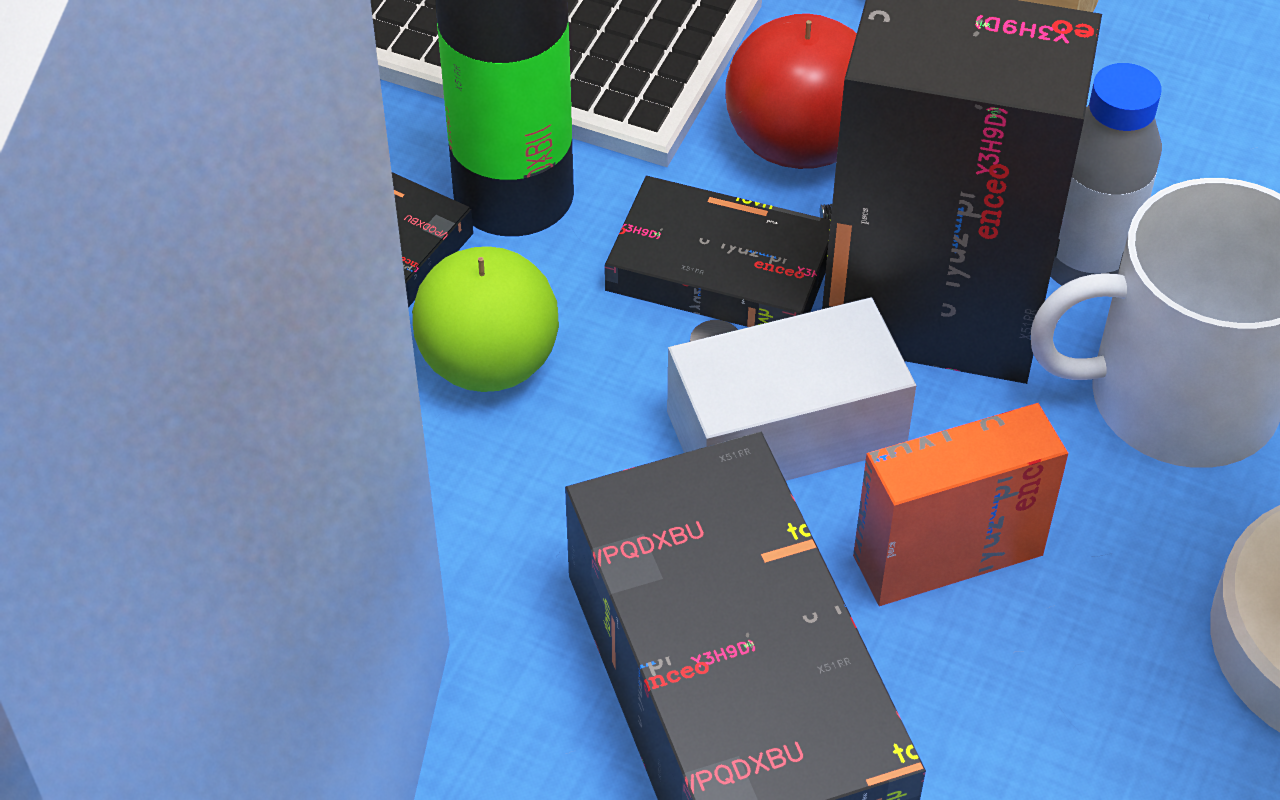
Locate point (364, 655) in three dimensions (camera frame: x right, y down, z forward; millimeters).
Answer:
(-95, 88, 777)

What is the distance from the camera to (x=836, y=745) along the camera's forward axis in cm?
85.0

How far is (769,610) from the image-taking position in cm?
88.7

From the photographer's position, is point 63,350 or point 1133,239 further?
point 1133,239

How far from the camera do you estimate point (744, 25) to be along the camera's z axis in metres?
1.182

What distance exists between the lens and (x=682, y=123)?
113.3 centimetres

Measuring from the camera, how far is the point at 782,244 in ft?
3.517

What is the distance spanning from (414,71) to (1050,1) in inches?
12.83

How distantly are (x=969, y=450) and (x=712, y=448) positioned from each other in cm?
10.6

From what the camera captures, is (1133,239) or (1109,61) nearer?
(1133,239)

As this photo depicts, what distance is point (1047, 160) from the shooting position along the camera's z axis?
93.3 cm

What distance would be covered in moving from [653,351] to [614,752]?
0.214 meters

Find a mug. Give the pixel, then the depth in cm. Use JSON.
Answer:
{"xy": [1173, 352], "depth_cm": 96.3}

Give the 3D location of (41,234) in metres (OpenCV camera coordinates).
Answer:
(-0.113, -0.031, 0.425)

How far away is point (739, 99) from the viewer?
109.5 centimetres

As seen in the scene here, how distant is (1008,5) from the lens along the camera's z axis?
0.951 metres

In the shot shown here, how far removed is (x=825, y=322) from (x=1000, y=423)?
107 millimetres

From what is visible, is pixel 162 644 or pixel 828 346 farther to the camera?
pixel 828 346
